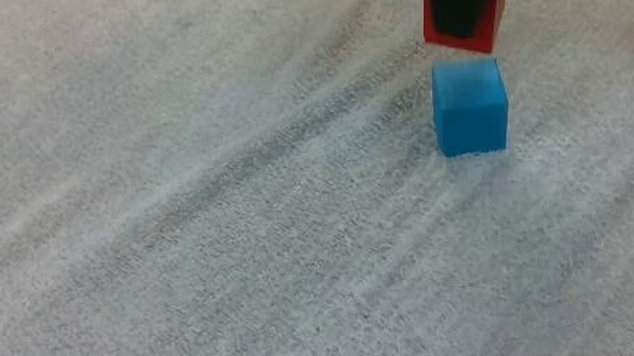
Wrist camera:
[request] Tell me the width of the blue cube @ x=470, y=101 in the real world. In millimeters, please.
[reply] roughly 40 millimeters
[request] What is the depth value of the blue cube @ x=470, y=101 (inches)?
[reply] roughly 17.9 inches
